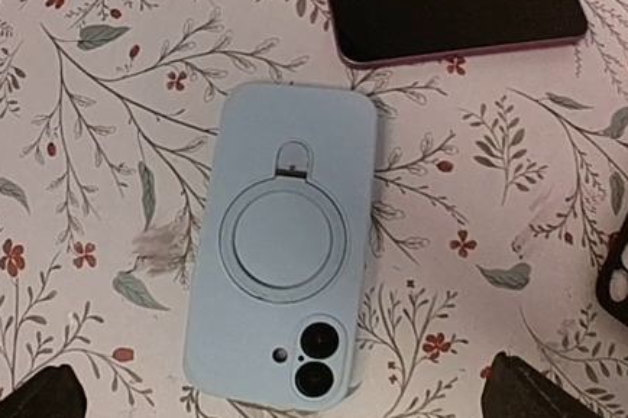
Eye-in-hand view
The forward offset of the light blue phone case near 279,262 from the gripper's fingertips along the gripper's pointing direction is eleven centimetres.
